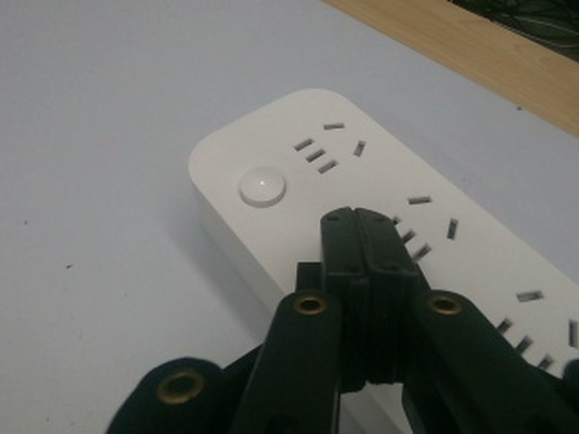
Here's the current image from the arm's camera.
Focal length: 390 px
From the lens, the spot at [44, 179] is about 17.3 centimeters away.
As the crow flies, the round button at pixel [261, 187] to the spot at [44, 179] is 10.6 centimeters.
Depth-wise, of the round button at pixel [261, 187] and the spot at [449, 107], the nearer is the round button at pixel [261, 187].
